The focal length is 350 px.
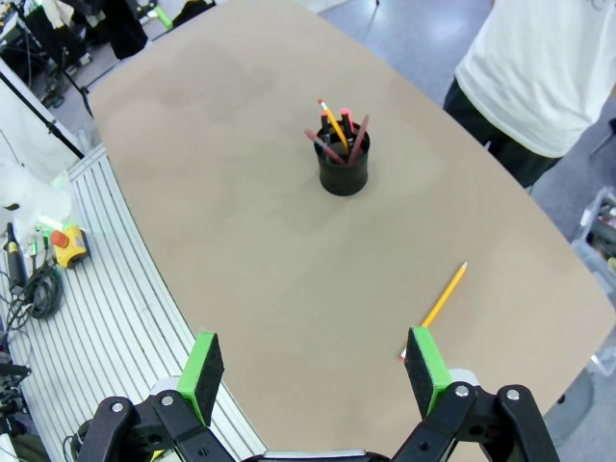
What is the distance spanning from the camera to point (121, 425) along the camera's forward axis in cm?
8.8

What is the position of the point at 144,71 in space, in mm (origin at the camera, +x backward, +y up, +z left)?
(-757, 431, 418)

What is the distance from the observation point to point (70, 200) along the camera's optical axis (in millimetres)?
798

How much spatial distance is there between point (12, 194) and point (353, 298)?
804 mm

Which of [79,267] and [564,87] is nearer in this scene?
[564,87]

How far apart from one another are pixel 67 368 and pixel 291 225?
0.650 meters

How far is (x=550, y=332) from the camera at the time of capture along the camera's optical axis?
463 millimetres

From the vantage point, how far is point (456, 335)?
486 millimetres

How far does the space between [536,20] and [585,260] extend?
4.051 feet

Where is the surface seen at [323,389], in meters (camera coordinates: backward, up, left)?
(-0.485, -0.220, -0.023)

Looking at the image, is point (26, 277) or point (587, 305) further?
point (26, 277)

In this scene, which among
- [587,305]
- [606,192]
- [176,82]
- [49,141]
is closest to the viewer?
[587,305]

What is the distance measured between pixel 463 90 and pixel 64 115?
8.700 feet

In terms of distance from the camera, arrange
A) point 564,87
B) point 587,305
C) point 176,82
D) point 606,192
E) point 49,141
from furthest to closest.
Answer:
point 49,141
point 606,192
point 176,82
point 564,87
point 587,305

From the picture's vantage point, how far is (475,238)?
1.741 feet

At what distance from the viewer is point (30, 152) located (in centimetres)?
140.2

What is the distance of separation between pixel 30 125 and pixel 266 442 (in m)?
1.872

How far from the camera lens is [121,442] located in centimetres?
8.6

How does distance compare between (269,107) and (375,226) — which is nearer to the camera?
(375,226)

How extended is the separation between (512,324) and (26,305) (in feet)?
3.564

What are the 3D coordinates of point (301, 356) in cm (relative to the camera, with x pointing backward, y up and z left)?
(-50.4, -17.4, 1.0)

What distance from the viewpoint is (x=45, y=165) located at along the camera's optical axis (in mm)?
1547

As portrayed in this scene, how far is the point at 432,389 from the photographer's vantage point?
11.1 centimetres
